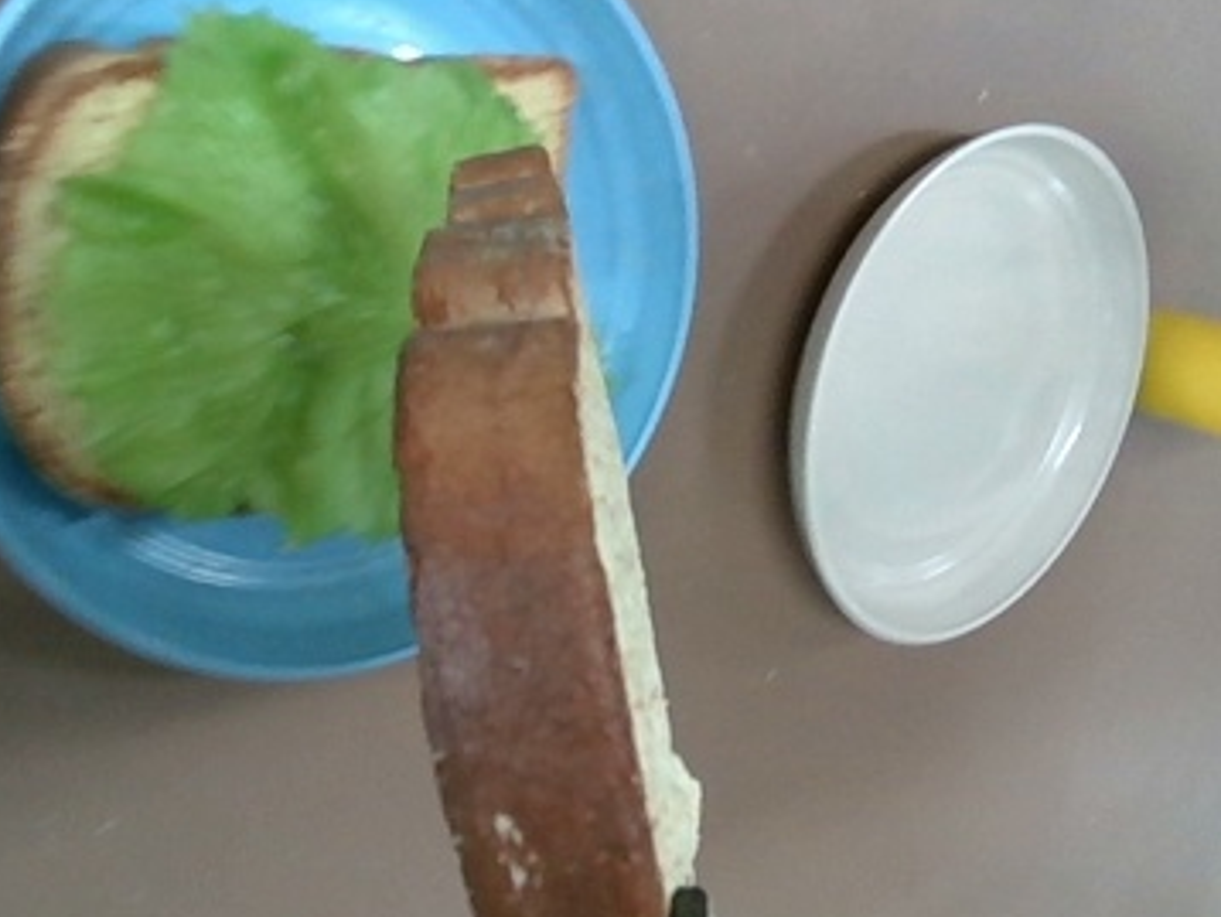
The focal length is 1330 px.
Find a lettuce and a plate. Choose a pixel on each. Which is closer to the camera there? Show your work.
Lettuce: at (230, 264), depth ≈ 28.7 cm
Plate: at (973, 356), depth ≈ 52.9 cm
Compare the depths: 28.7 < 52.9
Closer: lettuce
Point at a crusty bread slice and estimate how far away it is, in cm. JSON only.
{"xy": [564, 782], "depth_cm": 11.7}
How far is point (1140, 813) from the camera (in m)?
0.78
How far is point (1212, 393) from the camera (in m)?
0.58
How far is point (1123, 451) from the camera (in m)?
0.64
